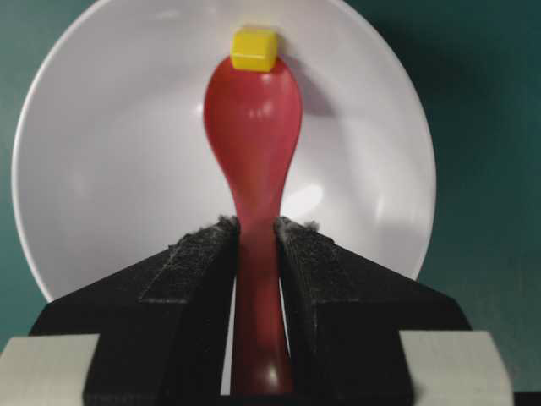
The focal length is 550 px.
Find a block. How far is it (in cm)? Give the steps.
Position in the image: (254, 50)
Edges: (231, 47), (276, 51)
Apparent size = √((276 - 231)² + (51 - 47)²) = 45 px
Real size ≈ 1.6 cm
Depth = focal length · real size / apparent size = 550 · 1.6 / 45 = 19.6 cm
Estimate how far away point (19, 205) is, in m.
0.21
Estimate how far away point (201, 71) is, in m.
0.23
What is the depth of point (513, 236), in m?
0.24
